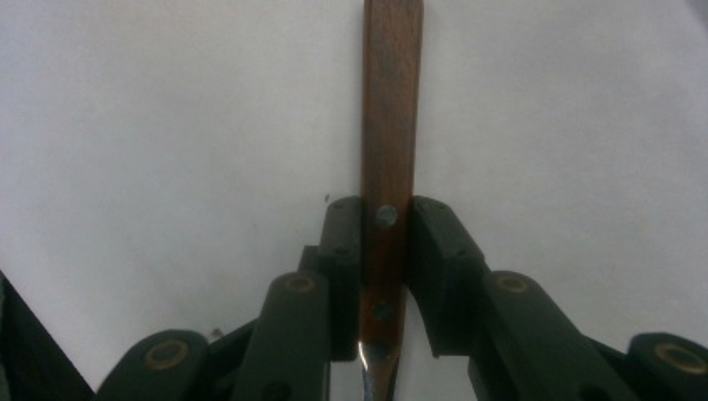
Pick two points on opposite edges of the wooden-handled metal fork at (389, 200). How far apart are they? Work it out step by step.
Physical span ≈ 1.2 cm
Edges: (360, 199), (409, 201)
Span in the image = √((409 - 360)² + (201 - 199)²) = 49 px
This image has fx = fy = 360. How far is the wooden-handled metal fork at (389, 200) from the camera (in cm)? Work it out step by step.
Distance = focal length × physical span / span in the image = 360 × 1.2 / 49 = 8.8 cm
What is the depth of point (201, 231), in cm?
11.4
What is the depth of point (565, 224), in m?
0.111
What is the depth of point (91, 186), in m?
0.114
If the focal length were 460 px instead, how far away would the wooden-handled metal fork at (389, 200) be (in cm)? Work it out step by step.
Distance = focal length × physical span / span in the image = 460 × 1.2 / 49 = 11.3 cm
